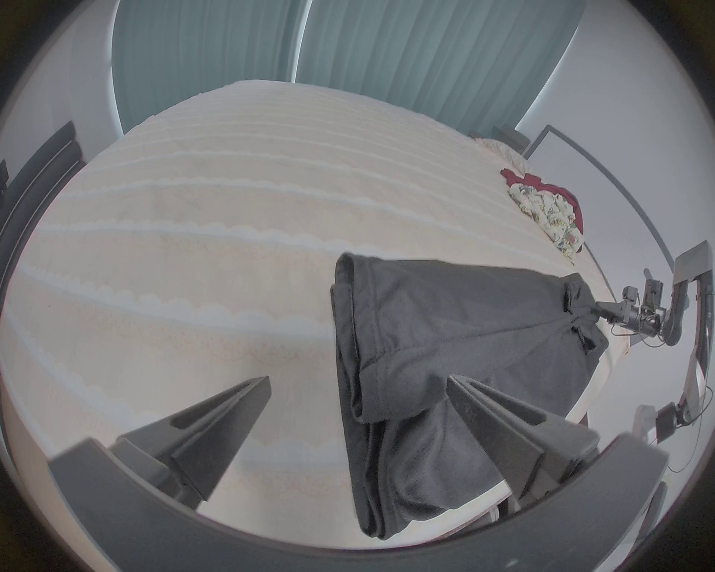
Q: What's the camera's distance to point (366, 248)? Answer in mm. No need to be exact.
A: 180
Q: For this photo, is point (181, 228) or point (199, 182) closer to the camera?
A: point (181, 228)
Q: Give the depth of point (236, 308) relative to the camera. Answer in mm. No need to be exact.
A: 120
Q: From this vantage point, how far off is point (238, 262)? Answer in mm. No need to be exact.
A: 137
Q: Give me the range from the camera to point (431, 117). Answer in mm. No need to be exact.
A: 1133
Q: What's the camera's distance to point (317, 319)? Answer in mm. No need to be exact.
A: 133
